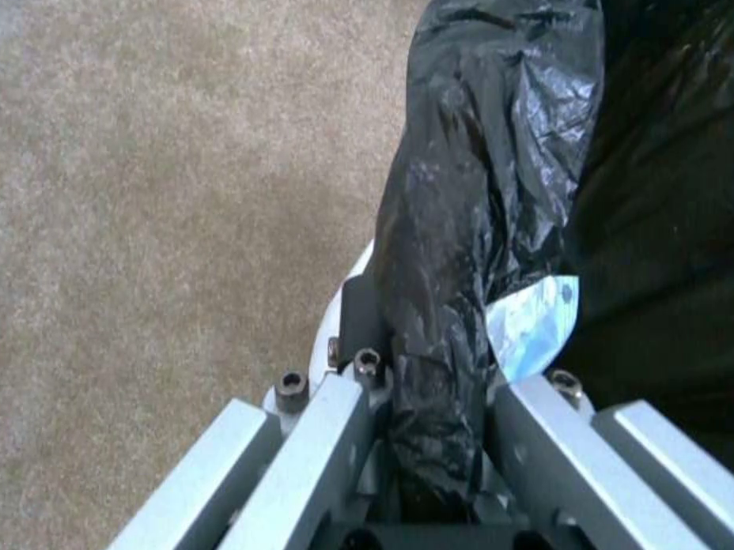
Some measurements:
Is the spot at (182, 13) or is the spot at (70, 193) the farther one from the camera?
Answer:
The spot at (182, 13).
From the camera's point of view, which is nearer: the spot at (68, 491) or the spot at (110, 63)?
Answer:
The spot at (68, 491).
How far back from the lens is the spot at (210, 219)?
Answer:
Roughly 393 millimetres.
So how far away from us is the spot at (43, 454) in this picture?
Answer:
Roughly 303 millimetres.
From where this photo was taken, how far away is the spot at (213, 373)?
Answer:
Roughly 363 millimetres.
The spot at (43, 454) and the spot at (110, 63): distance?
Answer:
Roughly 284 millimetres.
